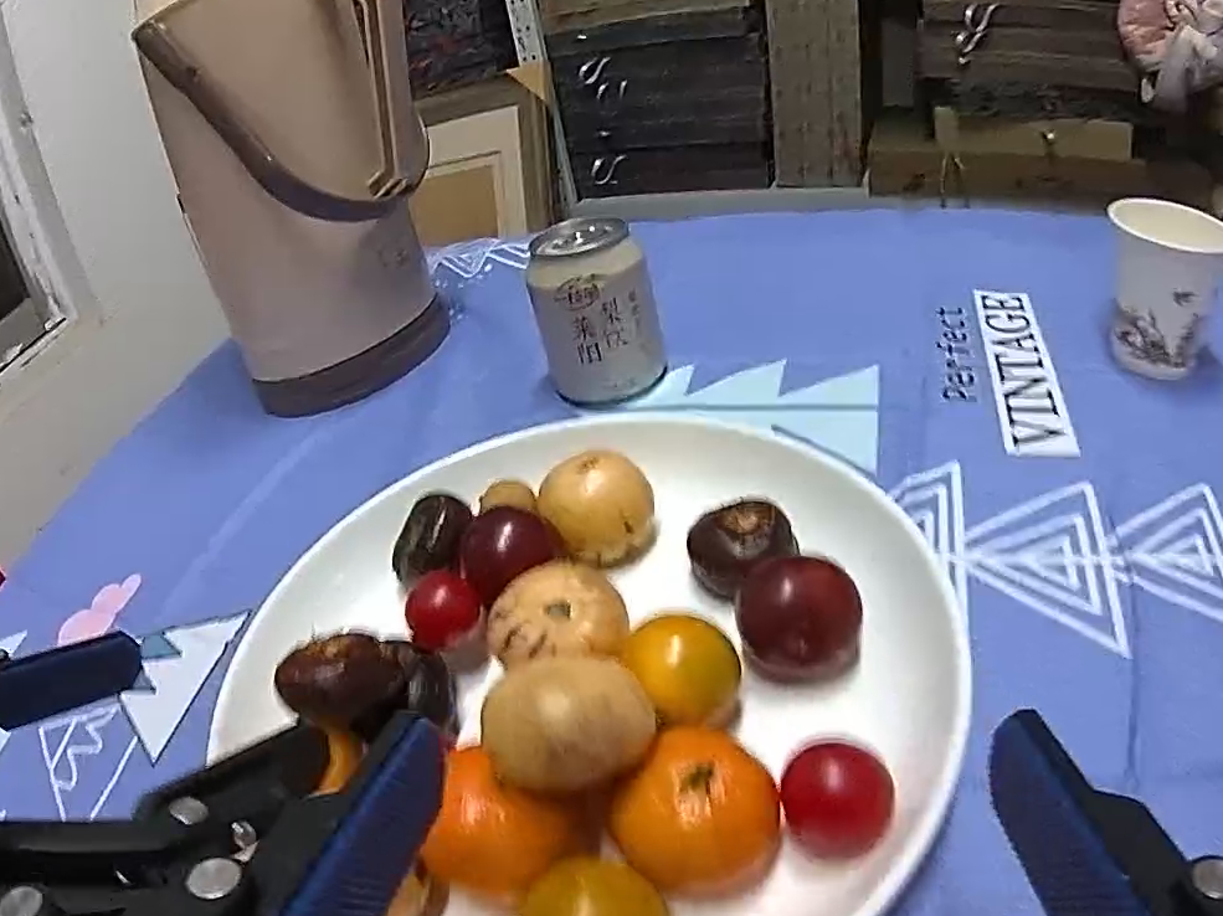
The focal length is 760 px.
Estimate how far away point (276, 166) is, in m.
0.35
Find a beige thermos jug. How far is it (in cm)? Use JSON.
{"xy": [275, 57], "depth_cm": 33.4}
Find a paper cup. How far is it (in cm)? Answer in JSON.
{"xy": [1171, 248], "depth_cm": 31.1}
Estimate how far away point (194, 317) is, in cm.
126.0
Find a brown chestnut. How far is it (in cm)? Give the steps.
Location: (743, 534)
Edge pixels: (694, 575), (781, 511)
Size in the image = √((781 − 694)² + (575 − 511)²) = 108 px
Real size ≈ 3.9 cm
Distance = focal length × real size / size in the image = 760 × 3.9 / 108 = 27.4 cm
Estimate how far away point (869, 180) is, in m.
1.24
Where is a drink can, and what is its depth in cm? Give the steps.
Location: (585, 271)
Edge pixels: (537, 322), (654, 297)
Size in the image = √((654 − 537)² + (322 − 297)²) = 120 px
Real size ≈ 6.2 cm
Distance = focal length × real size / size in the image = 760 × 6.2 / 120 = 39.3 cm
